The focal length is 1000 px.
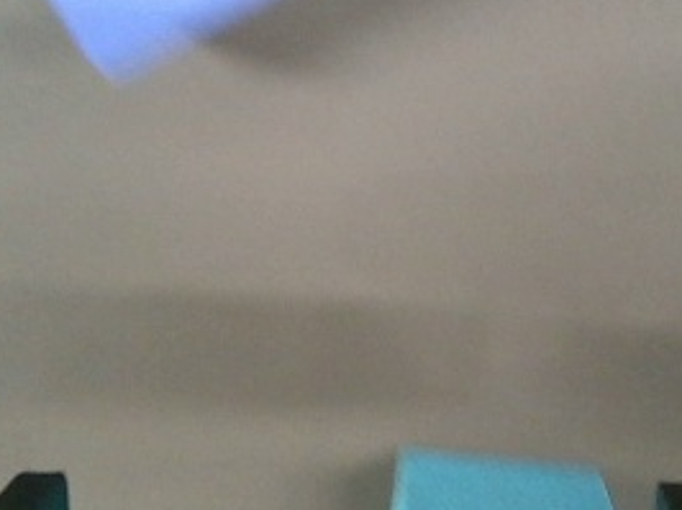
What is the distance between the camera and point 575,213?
0.867 ft

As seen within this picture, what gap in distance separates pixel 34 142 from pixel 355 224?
0.088 meters

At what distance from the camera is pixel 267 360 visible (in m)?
0.289

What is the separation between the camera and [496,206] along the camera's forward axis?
0.265m

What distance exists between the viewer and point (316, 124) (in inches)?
10.29

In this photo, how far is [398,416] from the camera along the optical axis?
292 mm

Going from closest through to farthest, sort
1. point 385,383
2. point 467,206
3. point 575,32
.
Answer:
point 575,32, point 467,206, point 385,383

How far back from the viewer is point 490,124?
0.257 metres

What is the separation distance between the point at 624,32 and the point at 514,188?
0.050m

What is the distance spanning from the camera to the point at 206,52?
257 millimetres

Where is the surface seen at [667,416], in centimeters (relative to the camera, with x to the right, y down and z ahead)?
(9.5, 4.6, 28.5)

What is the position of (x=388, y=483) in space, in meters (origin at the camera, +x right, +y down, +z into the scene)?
(0.015, 0.067, 0.301)

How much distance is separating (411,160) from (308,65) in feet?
0.121

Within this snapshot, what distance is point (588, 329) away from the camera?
0.277m

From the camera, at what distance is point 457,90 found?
254 millimetres

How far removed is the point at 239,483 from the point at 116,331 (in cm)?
5.9

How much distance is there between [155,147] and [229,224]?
0.029m

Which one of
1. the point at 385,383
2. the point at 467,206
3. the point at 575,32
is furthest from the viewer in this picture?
the point at 385,383

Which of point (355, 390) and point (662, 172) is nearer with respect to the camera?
point (662, 172)

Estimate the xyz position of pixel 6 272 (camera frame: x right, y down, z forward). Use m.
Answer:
(-0.093, 0.004, 0.287)

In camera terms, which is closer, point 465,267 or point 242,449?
point 465,267

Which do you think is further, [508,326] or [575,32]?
[508,326]

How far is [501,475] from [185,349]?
96 millimetres
